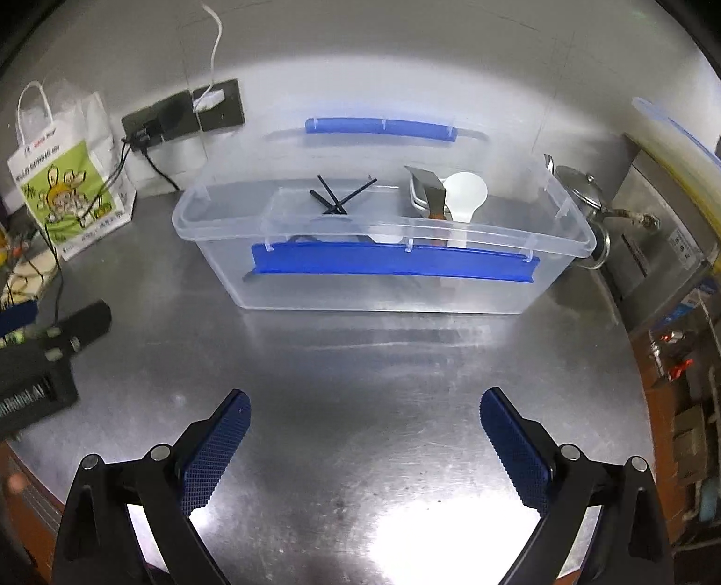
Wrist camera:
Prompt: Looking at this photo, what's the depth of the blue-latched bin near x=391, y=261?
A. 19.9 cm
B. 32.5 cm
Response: A

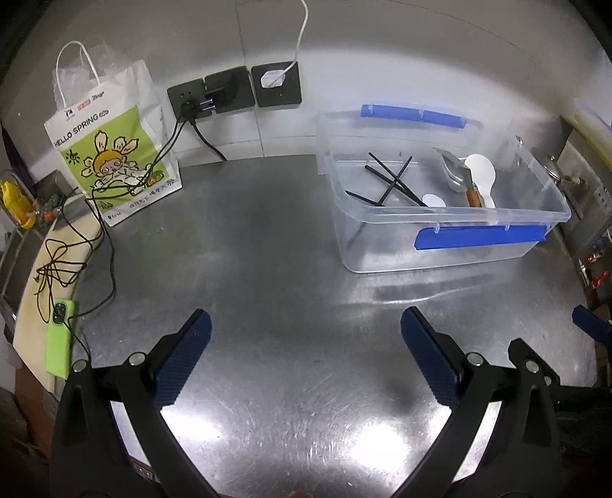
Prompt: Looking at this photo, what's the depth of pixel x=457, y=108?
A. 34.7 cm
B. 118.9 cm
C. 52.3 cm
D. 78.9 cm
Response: A

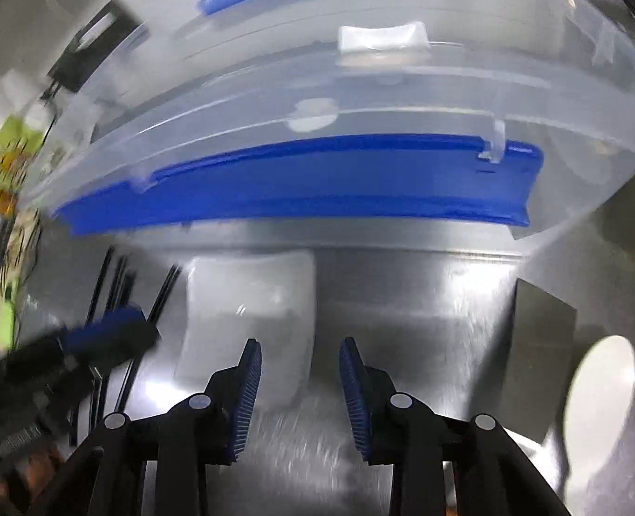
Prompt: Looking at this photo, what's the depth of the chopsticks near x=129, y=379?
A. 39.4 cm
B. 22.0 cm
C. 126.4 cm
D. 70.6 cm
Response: B

